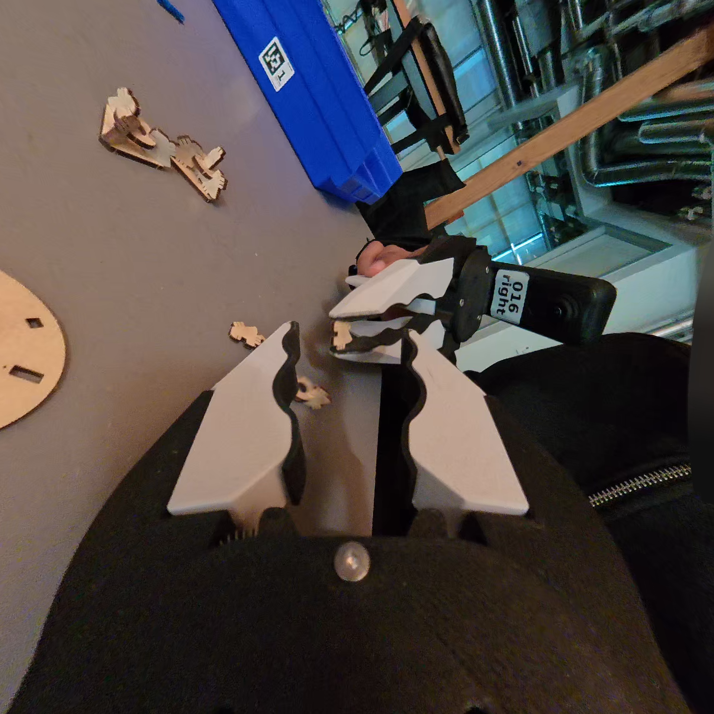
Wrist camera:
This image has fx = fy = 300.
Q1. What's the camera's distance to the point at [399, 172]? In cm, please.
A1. Roughly 52.5 centimeters.

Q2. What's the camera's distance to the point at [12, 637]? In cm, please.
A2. Roughly 6.3 centimeters.

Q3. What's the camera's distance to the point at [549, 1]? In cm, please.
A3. Roughly 348.5 centimeters.

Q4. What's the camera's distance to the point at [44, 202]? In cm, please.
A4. Roughly 10.4 centimeters.

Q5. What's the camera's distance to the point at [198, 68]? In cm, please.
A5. Roughly 24.6 centimeters.

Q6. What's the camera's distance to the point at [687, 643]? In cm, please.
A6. Roughly 13.3 centimeters.

